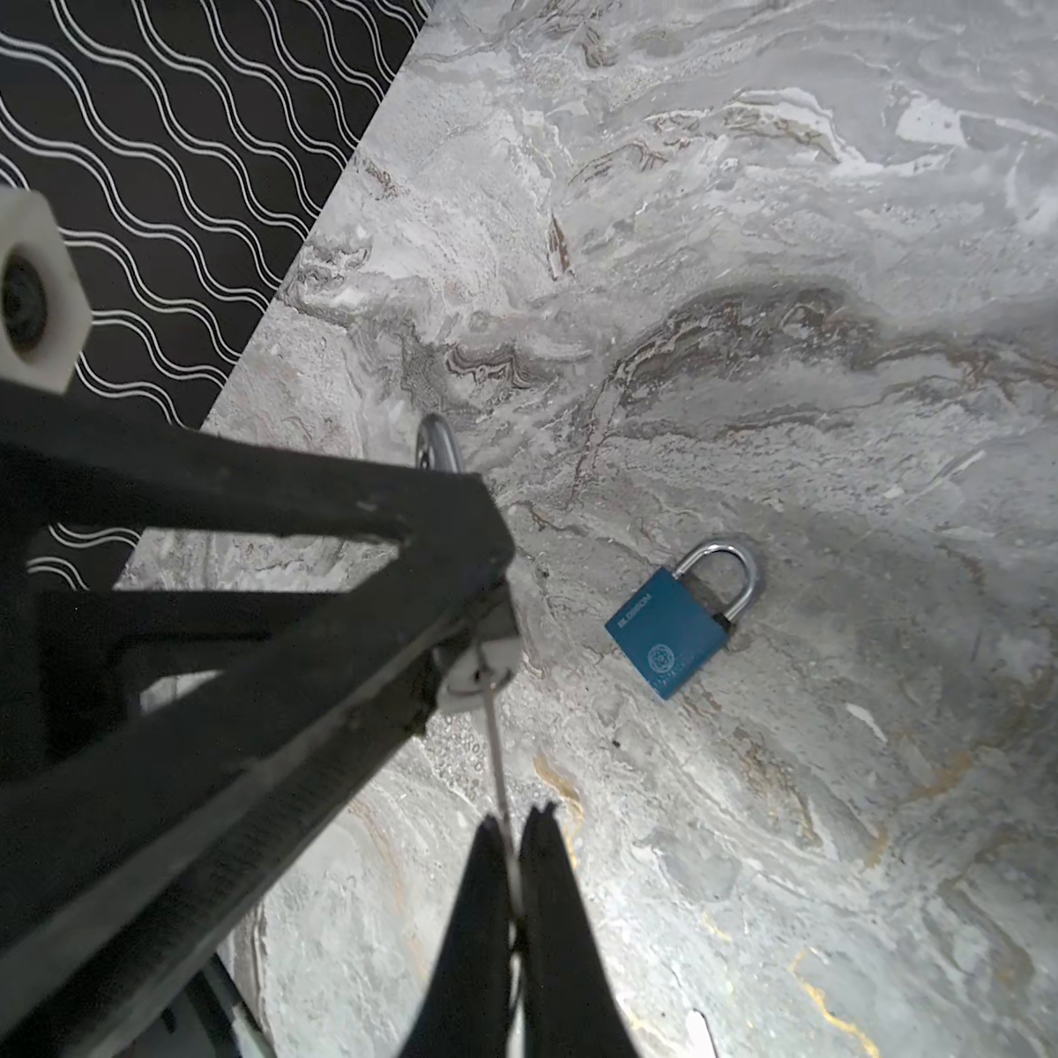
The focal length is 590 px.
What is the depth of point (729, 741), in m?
0.22
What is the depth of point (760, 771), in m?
0.21
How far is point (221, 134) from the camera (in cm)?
52.3
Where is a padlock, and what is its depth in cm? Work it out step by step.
Pixel: (666, 633)
Endpoints: (656, 573), (725, 642)
Span in pixels = √((725 - 656)² + (642 - 573)²) = 98 px
Actual span ≈ 3.6 cm
Distance from the camera = focal length · actual span / span in pixels = 590 · 3.6 / 98 = 21.7 cm
